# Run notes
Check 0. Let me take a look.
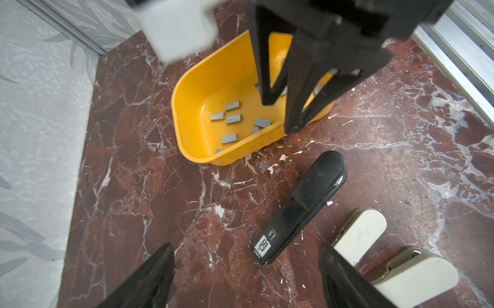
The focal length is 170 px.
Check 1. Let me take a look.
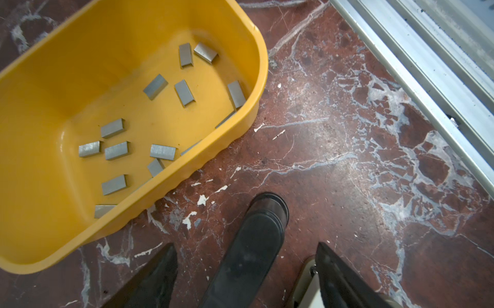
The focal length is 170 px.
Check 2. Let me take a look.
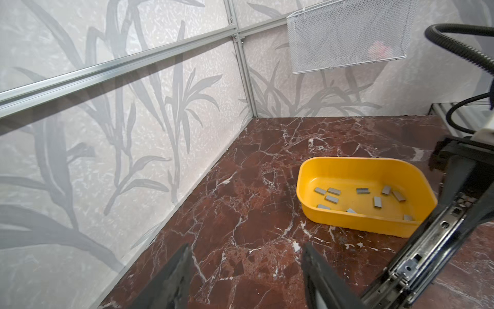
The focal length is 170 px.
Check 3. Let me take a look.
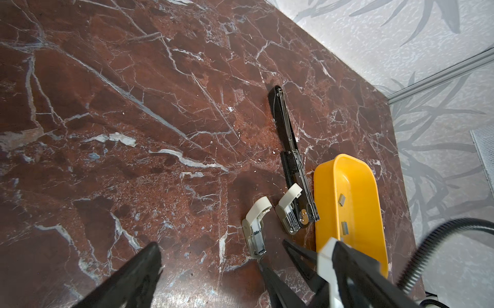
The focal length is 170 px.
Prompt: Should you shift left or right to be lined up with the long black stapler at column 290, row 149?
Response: right

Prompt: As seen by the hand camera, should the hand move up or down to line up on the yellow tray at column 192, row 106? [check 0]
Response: up

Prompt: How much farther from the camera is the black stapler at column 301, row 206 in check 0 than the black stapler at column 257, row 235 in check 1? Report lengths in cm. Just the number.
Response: 8.1

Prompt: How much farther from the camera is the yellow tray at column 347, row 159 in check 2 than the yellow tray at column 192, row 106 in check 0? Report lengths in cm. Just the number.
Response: 12.2

